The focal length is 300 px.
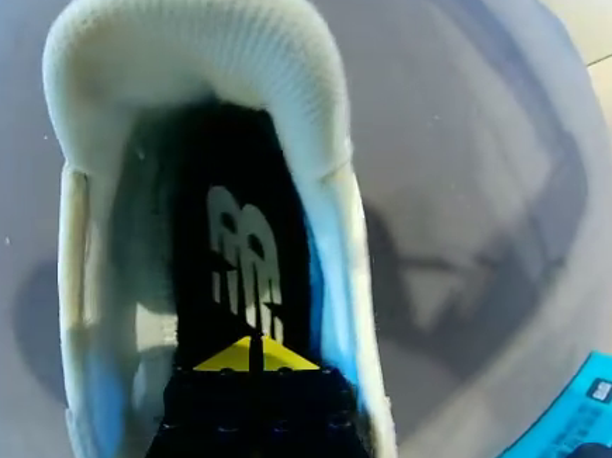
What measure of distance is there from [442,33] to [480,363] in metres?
0.268

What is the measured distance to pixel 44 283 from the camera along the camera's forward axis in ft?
0.364

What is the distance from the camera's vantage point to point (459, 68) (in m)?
0.193

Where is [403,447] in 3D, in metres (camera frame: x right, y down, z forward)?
(0.081, 0.163, 0.172)

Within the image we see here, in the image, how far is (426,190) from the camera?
0.175 metres

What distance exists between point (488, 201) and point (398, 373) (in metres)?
0.137

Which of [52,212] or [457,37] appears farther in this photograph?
[457,37]

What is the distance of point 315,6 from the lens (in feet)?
0.523

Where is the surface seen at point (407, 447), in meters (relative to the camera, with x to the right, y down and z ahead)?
(0.086, 0.165, 0.174)

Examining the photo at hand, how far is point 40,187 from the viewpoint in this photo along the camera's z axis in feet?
0.364

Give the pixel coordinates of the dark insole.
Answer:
(234,233)

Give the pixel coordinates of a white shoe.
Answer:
[197, 37]

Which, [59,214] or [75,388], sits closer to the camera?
[75,388]

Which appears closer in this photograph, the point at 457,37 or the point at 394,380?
the point at 394,380

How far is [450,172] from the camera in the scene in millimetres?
182

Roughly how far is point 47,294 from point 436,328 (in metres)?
0.235

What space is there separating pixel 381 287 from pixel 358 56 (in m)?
0.141

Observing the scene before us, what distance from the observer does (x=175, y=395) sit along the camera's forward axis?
0.065m

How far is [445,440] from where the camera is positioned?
0.186 meters
